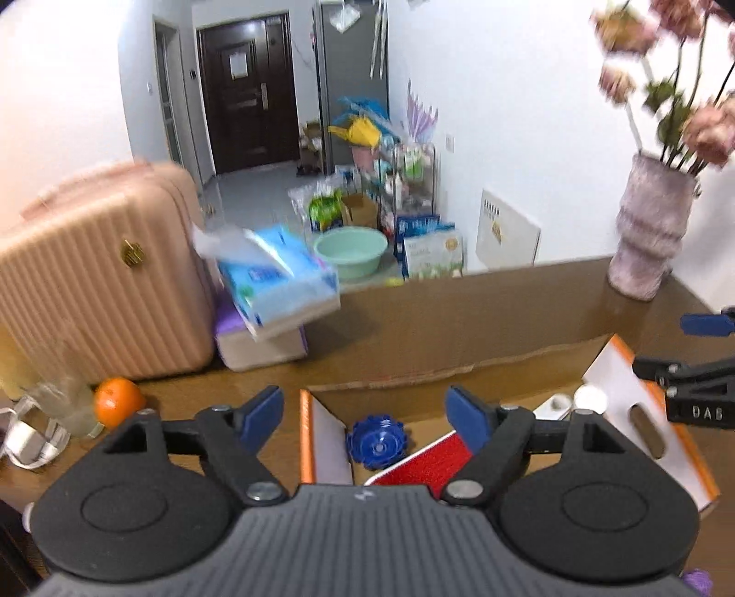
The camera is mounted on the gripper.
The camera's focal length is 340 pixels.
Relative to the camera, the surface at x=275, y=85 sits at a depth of 3.47 m.
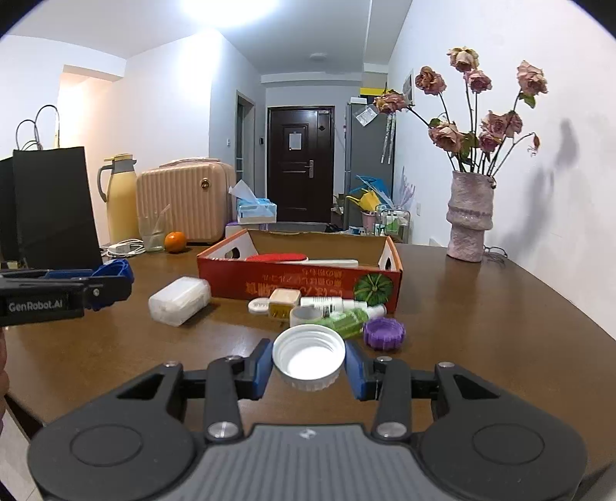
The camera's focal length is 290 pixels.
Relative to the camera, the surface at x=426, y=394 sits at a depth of 0.09 m.
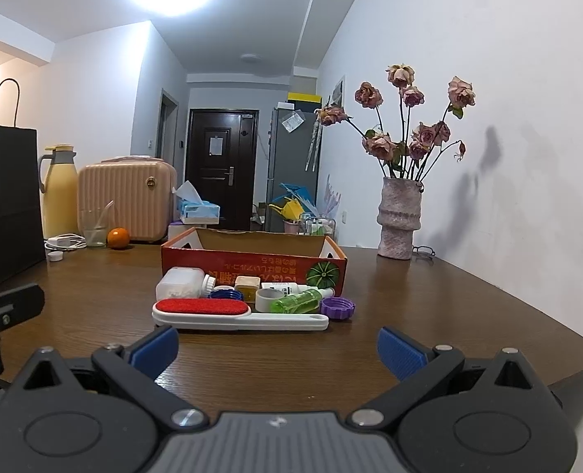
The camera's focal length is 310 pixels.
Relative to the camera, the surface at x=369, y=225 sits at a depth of 1.72 m.
